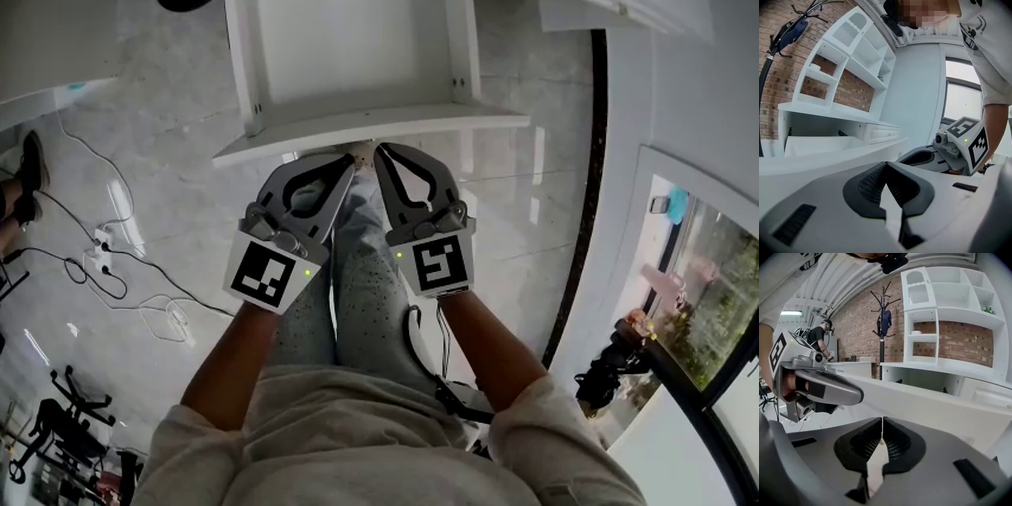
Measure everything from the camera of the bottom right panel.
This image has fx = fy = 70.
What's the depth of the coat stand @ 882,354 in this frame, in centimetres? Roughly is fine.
83 centimeters
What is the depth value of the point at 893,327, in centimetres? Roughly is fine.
100 centimeters
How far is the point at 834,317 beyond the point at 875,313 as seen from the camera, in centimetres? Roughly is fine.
86 centimeters
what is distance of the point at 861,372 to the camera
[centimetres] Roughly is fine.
109 centimeters
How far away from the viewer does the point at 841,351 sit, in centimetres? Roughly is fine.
194 centimeters
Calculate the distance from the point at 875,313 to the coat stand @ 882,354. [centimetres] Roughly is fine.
95 centimeters
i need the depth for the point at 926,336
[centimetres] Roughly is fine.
58 centimeters
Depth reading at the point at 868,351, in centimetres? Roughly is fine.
136 centimeters
